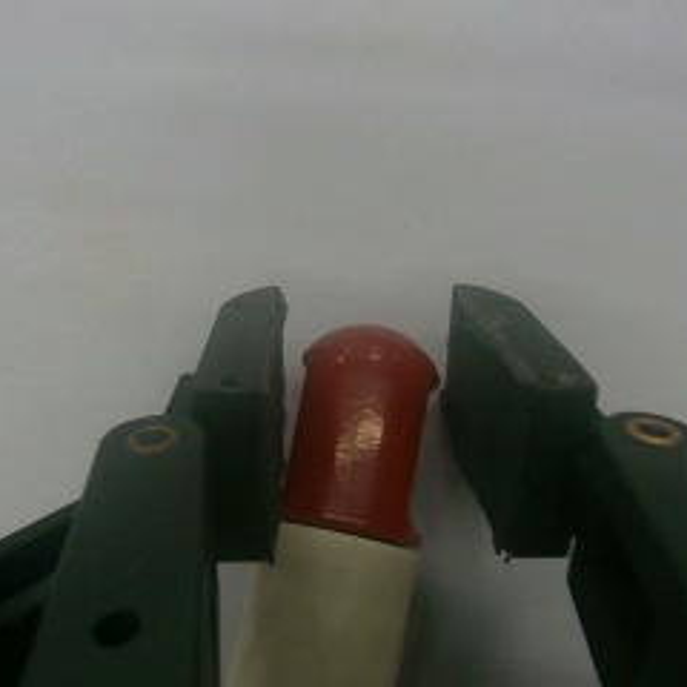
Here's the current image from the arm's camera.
What is the longest measurement of the glossy red cap, in centimeters?
Roughly 2.9 cm.
How wide does the hand have to open to take the glossy red cap, in centimeters?
Roughly 1.8 cm.
depth from camera for the glossy red cap
In centimeters, please.
Roughly 8.8 cm.
